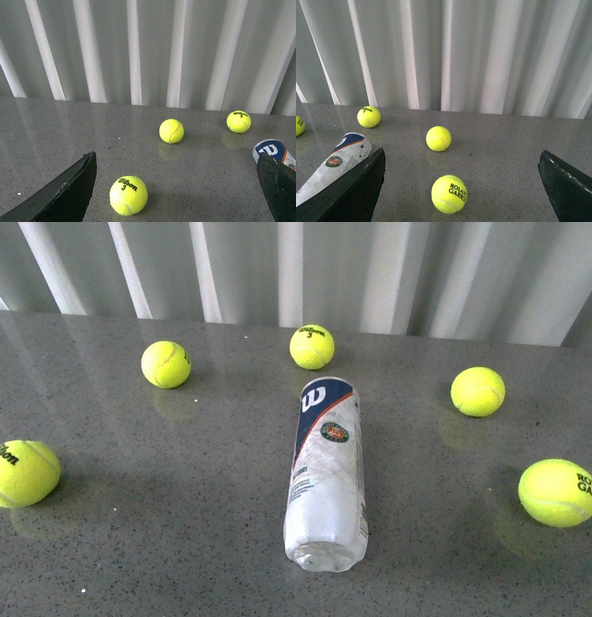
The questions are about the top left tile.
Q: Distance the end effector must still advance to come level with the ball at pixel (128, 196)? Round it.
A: around 14 centimetres
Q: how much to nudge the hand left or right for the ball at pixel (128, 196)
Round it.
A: left 6 centimetres
